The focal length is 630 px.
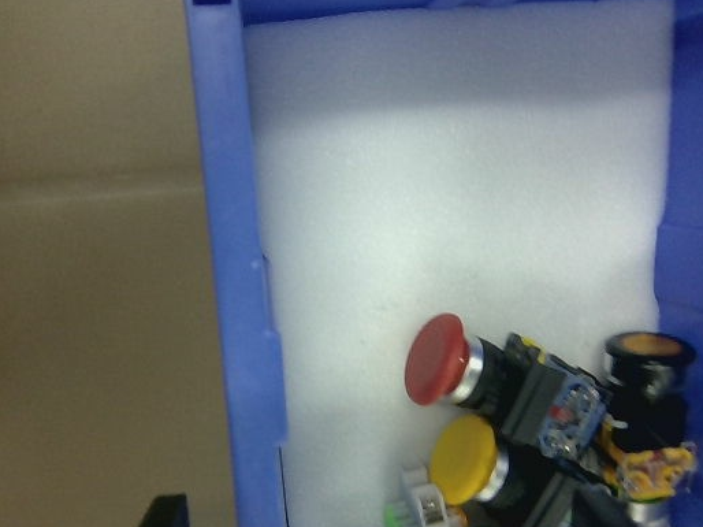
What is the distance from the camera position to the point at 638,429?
0.869 feet

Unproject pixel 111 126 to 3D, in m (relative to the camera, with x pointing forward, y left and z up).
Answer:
(0.253, 0.097, 0.055)

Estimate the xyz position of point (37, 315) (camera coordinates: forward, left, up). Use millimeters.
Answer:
(259, 131, -22)

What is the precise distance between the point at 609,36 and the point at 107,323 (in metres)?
0.24

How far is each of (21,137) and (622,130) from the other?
0.810ft

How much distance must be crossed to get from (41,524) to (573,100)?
0.29m

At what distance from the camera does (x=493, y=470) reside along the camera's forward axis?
0.832ft

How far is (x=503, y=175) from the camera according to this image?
27.1 centimetres

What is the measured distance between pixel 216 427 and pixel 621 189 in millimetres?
207

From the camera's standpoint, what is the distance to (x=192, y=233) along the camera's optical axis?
0.872ft

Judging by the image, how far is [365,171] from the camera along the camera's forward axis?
25.8 centimetres

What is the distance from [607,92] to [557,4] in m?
0.04

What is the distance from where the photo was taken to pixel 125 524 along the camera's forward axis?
0.917 ft

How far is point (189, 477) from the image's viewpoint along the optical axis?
0.28 meters

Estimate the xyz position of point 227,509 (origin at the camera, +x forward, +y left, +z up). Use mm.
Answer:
(288, 57, -114)

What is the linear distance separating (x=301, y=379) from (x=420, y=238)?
0.08m

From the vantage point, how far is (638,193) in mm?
278

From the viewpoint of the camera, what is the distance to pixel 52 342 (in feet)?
0.86
